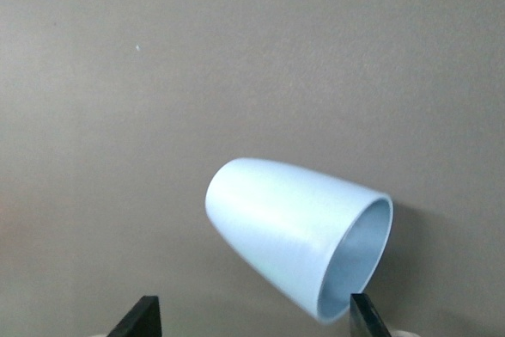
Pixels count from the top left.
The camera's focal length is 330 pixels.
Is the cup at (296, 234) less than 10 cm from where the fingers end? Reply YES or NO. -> YES.
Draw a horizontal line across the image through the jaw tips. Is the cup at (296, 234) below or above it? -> Above.
